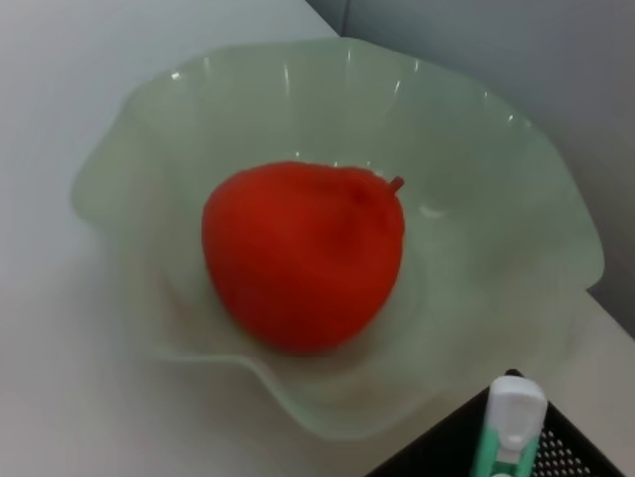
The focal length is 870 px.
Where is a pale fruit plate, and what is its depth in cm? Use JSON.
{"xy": [501, 242], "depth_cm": 39.4}
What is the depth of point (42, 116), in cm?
44.2
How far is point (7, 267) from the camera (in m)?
0.37
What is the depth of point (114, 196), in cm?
35.3
